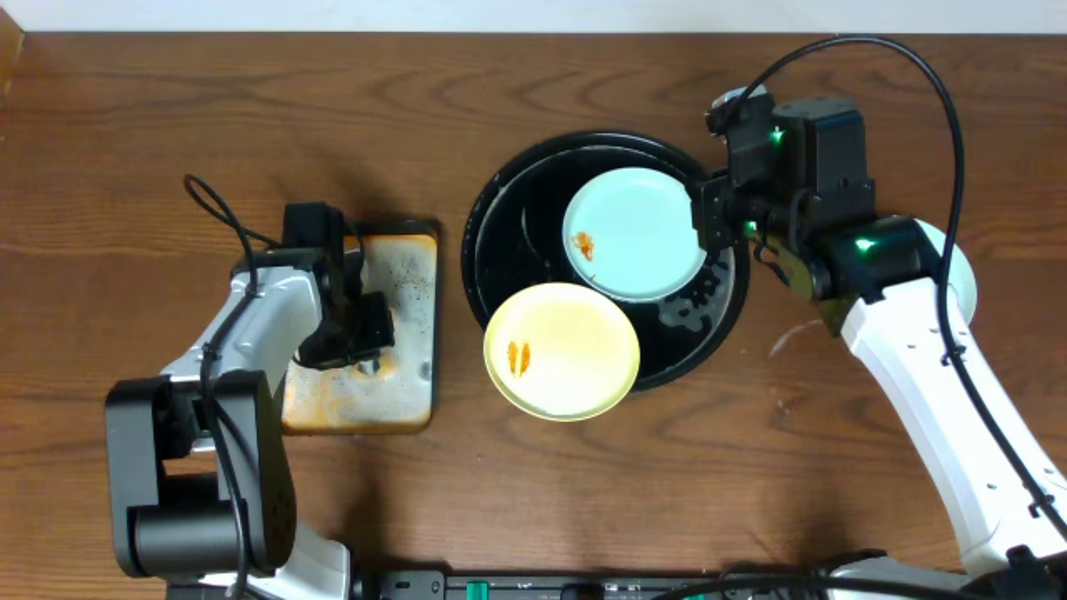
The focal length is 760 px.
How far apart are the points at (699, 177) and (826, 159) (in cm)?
17.7
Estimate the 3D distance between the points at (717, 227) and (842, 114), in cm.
16.0
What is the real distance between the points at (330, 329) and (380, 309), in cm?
9.1
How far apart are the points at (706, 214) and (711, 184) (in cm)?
2.6
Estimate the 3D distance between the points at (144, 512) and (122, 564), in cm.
3.3
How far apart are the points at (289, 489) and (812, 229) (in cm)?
41.1
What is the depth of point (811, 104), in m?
0.576
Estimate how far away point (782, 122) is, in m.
0.556
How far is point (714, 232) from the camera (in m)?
0.672
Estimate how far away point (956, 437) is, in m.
0.444
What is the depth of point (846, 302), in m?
0.510
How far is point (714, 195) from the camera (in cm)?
65.8
